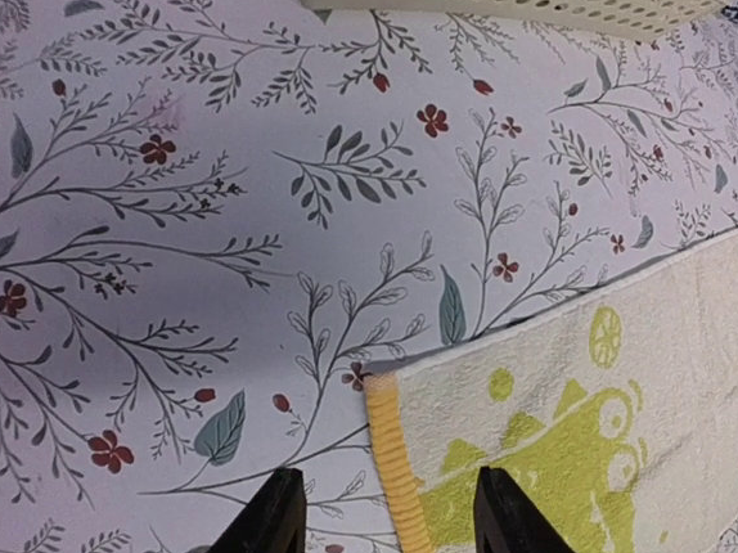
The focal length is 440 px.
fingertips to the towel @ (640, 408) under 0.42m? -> yes
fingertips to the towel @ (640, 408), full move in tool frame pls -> 0.149m right, 0.085m down and 0.103m forward
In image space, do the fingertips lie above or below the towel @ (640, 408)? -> below
